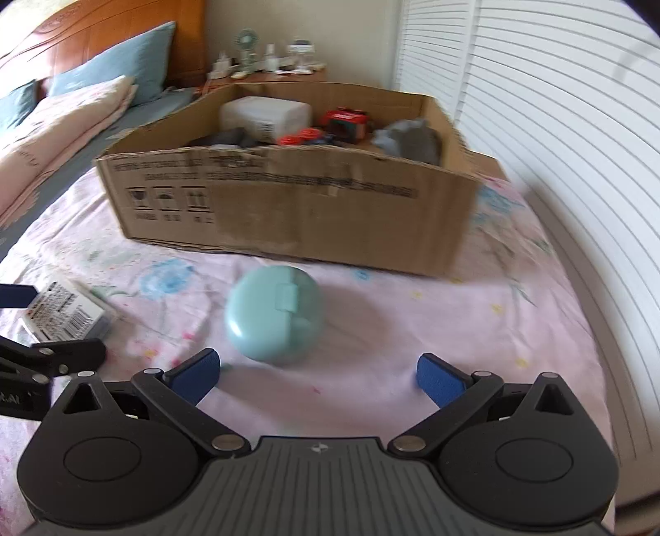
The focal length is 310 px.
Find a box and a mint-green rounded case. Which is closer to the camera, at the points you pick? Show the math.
Box: pixel (297, 210), depth ≈ 17.1 cm
Mint-green rounded case: pixel (274, 313), depth ≈ 13.0 cm
Compare the depths: 13.0 < 17.1
Closer to the camera: mint-green rounded case
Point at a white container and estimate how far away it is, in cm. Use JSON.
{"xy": [266, 114], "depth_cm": 28.1}
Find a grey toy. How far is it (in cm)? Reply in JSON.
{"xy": [413, 140], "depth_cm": 21.4}
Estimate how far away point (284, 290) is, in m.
0.139
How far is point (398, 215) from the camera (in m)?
0.161
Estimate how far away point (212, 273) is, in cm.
19.4
